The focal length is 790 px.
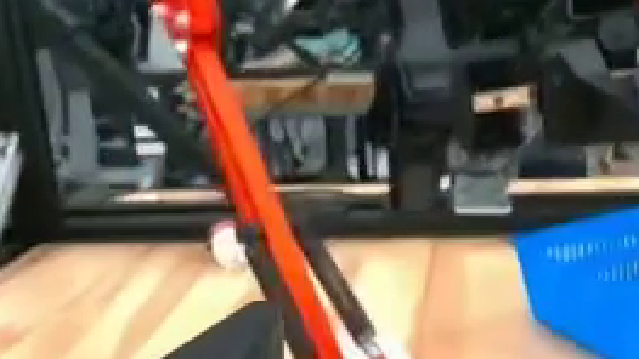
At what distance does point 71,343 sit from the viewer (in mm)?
565

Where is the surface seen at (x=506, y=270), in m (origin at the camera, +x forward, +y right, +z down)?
(0.633, 0.151, 0.073)

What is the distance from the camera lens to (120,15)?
1.939 meters

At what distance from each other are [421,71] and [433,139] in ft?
0.270

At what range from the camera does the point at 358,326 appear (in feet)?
1.020

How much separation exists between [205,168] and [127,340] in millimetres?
214

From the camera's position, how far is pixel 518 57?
1.414ft

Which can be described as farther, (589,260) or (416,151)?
(416,151)

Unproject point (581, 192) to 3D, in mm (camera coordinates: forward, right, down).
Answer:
(740, 250, 12)

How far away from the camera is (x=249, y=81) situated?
1866mm

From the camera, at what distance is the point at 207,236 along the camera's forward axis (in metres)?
0.754

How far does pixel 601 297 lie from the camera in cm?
45.9

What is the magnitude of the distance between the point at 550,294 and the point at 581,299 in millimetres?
33

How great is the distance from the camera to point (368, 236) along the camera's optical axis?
73.7 cm

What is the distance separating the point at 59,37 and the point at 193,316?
29.4 centimetres

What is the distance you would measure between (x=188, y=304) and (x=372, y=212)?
200 millimetres

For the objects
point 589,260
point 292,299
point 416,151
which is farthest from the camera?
point 416,151

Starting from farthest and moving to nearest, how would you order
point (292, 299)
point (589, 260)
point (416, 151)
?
point (416, 151) > point (589, 260) > point (292, 299)

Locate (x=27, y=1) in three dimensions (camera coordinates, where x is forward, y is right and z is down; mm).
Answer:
(732, -248, -153)

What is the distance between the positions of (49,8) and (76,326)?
0.293 m

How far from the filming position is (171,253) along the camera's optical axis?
0.735m

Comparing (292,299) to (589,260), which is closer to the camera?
(292,299)
